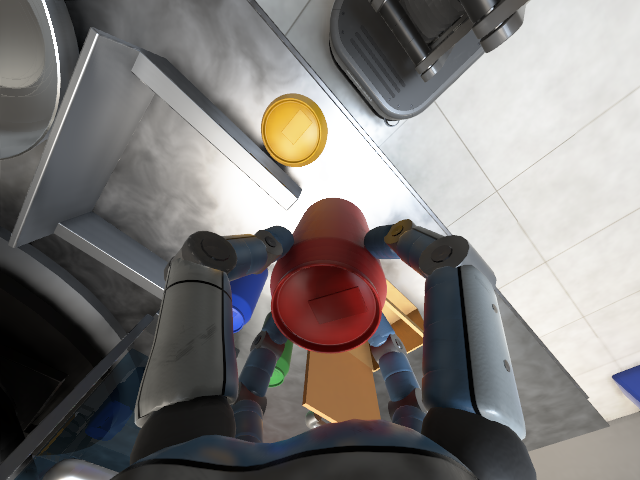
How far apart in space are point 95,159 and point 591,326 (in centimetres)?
258.9

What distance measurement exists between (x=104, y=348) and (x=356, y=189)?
0.572 m

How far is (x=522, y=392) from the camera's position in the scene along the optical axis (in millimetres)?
519

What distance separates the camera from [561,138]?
1058 millimetres

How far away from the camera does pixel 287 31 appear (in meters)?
0.922

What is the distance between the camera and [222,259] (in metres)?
0.065

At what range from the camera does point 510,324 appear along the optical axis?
1.410 feet

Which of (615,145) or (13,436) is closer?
(13,436)

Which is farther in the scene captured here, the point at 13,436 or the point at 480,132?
the point at 480,132

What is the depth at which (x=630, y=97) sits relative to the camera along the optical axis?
979mm

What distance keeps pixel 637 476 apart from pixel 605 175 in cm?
251.9

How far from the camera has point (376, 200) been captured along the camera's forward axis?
33.3cm

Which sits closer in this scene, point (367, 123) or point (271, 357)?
point (271, 357)

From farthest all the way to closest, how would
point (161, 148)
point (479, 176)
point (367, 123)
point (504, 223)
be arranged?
point (504, 223), point (479, 176), point (367, 123), point (161, 148)

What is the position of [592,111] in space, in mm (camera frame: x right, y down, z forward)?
(1211, -571, 1007)

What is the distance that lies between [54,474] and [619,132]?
1.973 meters

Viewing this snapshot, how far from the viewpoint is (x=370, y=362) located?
406mm

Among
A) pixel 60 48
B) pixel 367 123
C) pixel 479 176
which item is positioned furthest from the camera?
pixel 479 176

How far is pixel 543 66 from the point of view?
3.093ft

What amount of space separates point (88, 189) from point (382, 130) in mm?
1073

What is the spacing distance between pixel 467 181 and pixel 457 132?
0.826 ft

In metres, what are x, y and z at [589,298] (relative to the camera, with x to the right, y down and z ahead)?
(1.729, 0.375, 1.453)

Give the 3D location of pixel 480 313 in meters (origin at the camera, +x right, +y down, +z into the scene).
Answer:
(0.034, 0.015, 0.048)
